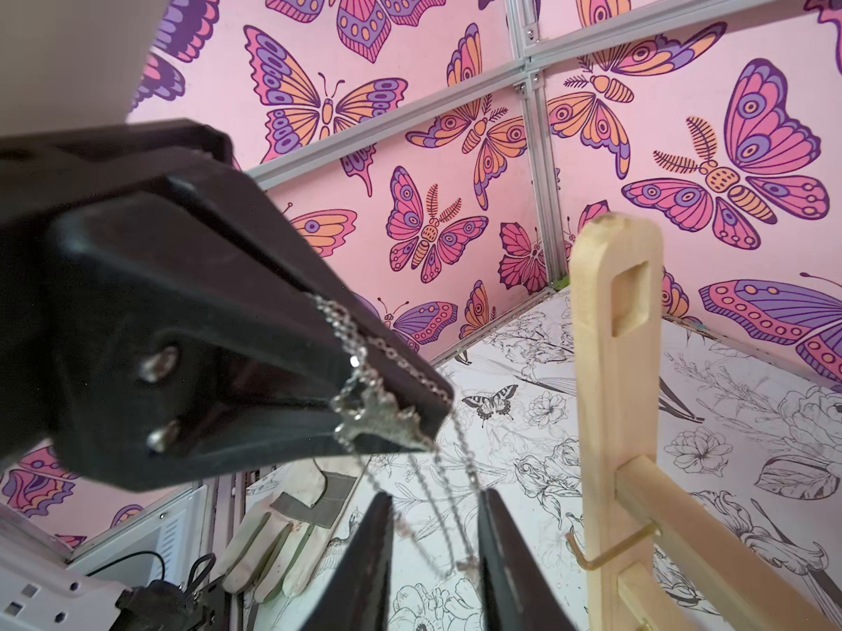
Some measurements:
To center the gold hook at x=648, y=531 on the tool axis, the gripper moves 0.083 m to the right and 0.047 m down.
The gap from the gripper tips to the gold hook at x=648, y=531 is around 0.100 m.
